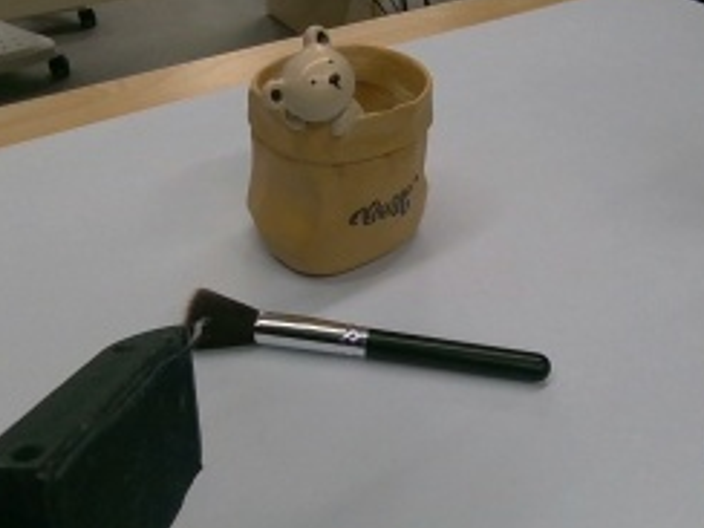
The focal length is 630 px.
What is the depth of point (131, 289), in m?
0.281
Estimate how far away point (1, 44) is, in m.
1.569
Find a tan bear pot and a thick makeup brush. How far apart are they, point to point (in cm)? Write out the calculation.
Tan bear pot: at (336, 183), depth ≈ 25.6 cm
Thick makeup brush: at (226, 324), depth ≈ 25.2 cm
Difference in the image plane ≈ 7.2 cm
Depth difference = 25.6 - 25.2 = 0.4 cm
Straight-line distance = √(difference in the image plane² + depth difference²) = √(7.2² + 0.4²) = 7.2 cm
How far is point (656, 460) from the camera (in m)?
0.229
